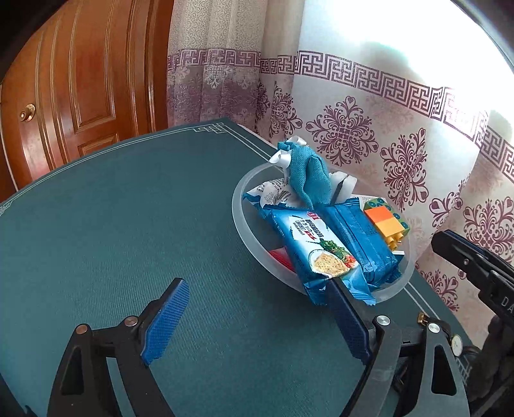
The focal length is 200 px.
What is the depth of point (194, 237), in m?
0.20
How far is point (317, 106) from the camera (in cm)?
28.9
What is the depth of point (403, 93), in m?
0.20
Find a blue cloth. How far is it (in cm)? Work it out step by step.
Pixel: (309, 178)
Edges: (297, 144), (318, 205)
Span in the image = sqrt((318 - 297)^2 + (205 - 144)^2) = 65 px
Physical span: about 6.0 cm
Distance from the camera = focal length * physical span / span in the image = 200 * 6.0 / 65 = 18.5 cm
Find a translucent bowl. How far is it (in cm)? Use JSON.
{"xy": [245, 212], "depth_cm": 19.6}
